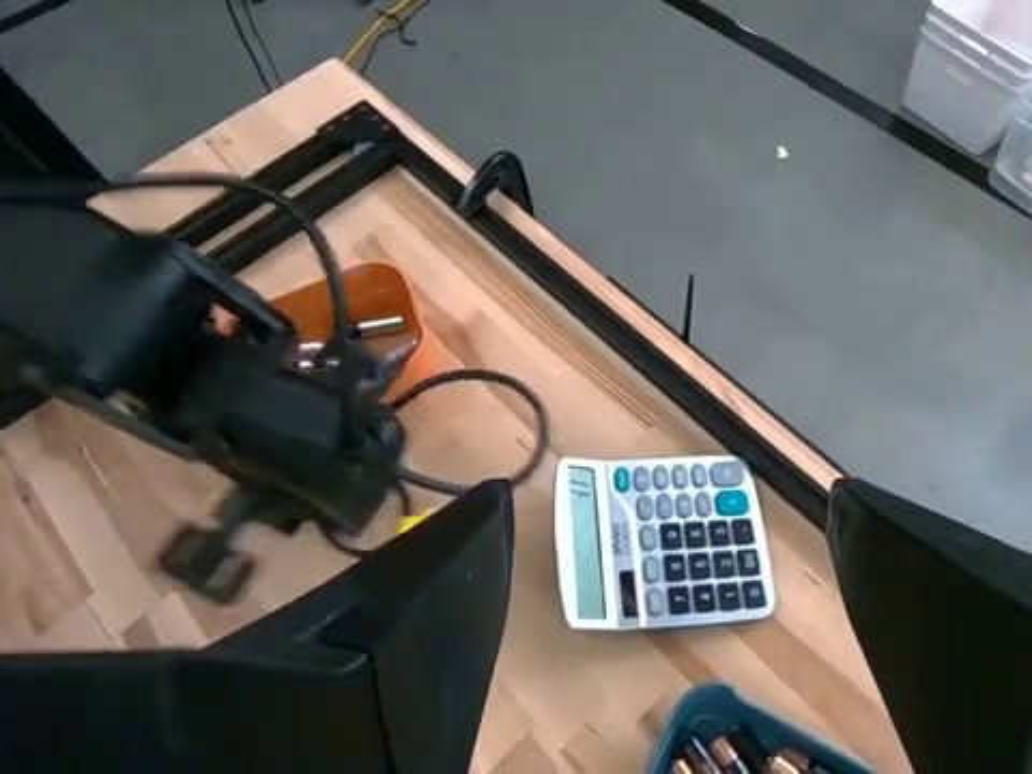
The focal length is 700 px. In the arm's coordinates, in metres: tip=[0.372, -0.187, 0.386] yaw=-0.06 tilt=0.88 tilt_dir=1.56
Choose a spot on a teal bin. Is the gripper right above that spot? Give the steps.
Teal bin: pixel (710, 710)
Where the gripper would land: (672, 710)
Gap right in the picture ≈ 0.024 m
Gap up in the picture ≈ 0.003 m
Picture right, in the arm's axes = (cos(yaw), sin(yaw)) = (cos(-0.06), sin(-0.06)) = (0.998, -0.060)
Picture up, in the arm's axes = (-sin(yaw), cos(yaw)) = (0.060, 0.998)
Move = gap right × picture right + gap up × picture up = 0.024 × (0.998, -0.060) + 0.003 × (0.060, 0.998) = (0.024, 0.002) m
Goal = tip + move = (0.372, -0.187) + (0.024, 0.002) = (0.396, -0.185) m
Length of the move = √(0.024² + 0.002²) = 0.024 m
Lined up (within 0.02 m)? 0.024 ≥ 0.02, so no
